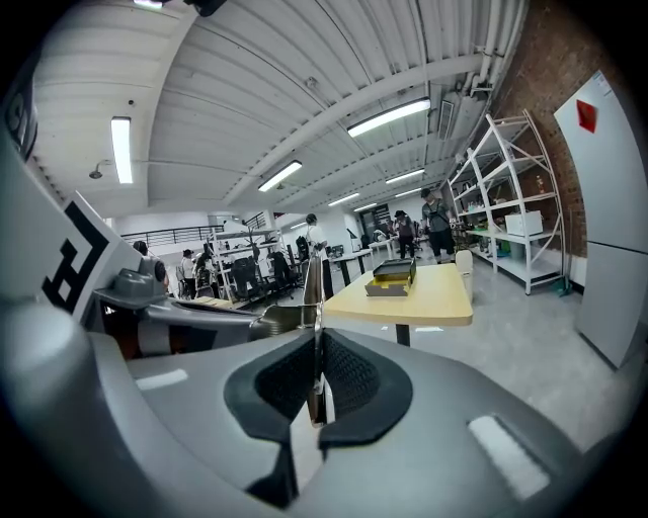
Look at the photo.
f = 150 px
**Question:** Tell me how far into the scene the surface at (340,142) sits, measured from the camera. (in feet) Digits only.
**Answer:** 27.9

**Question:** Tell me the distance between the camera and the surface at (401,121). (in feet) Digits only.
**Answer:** 22.8

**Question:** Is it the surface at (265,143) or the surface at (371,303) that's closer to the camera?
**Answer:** surface at (371,303)

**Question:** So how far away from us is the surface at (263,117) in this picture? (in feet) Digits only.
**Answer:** 17.4

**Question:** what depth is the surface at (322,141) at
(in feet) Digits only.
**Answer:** 26.4

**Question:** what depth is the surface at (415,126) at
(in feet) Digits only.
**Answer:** 24.3

